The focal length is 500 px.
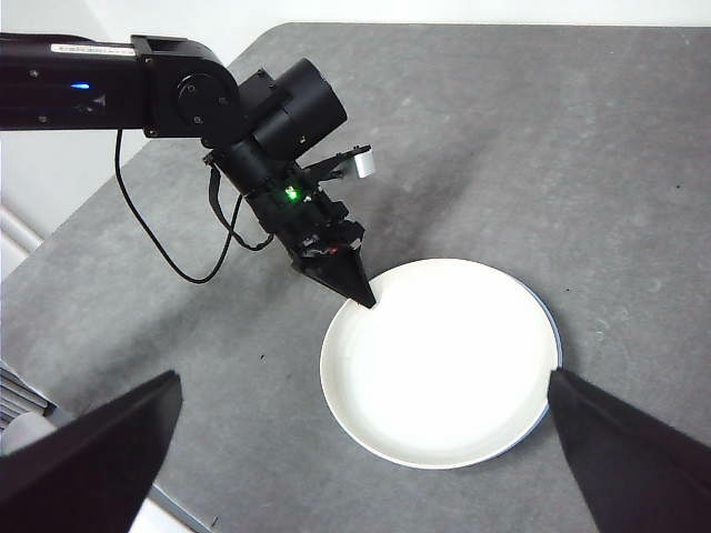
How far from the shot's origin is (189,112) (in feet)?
1.185

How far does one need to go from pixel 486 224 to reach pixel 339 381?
0.233m

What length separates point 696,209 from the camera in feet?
1.587

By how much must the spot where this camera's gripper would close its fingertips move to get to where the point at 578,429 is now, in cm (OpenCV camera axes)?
(4.4, 0.5, -1.7)

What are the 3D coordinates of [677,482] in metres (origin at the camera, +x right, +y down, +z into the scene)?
(0.049, 0.034, 0.078)

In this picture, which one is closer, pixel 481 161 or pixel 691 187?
pixel 691 187

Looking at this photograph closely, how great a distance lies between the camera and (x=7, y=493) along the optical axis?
0.235 ft

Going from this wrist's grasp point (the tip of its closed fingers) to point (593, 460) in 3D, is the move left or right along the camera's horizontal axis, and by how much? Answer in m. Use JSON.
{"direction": "right", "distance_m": 0.045}

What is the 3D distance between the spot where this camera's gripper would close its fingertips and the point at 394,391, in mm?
337

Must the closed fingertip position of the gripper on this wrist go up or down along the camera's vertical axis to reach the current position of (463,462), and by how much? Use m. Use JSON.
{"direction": "down", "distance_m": 0.119}

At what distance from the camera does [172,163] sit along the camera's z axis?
0.800 meters

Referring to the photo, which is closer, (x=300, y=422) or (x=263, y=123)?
(x=263, y=123)

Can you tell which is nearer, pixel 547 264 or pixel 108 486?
pixel 108 486

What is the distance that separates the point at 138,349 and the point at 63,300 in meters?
0.174

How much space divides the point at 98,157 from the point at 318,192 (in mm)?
1275

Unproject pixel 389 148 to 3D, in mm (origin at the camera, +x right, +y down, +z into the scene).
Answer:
(34, -157, 672)

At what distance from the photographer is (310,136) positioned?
411mm

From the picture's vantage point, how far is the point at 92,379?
1.880 feet

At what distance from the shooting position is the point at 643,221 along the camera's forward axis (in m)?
0.493

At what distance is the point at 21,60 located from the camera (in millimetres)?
297

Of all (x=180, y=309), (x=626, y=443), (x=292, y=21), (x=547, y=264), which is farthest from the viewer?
(x=292, y=21)

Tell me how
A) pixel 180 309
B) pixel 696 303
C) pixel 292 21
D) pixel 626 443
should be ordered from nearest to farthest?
1. pixel 626 443
2. pixel 696 303
3. pixel 180 309
4. pixel 292 21

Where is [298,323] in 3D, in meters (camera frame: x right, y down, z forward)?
(-0.071, 0.063, 0.535)

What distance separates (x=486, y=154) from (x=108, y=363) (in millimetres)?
509

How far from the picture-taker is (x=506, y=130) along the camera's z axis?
0.628 metres

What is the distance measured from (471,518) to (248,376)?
25.2 centimetres

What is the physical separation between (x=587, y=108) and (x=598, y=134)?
52 mm
